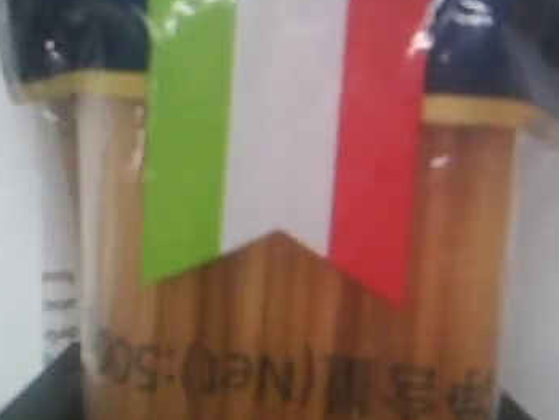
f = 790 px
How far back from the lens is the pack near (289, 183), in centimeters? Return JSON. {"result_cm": 7.9}
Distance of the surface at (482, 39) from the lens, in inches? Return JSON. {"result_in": 3.0}
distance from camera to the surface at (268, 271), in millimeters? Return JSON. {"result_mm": 80}
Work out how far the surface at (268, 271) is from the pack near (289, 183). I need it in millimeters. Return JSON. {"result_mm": 9}
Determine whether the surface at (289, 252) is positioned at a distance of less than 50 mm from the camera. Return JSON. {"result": false}
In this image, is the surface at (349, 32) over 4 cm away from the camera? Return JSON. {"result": true}
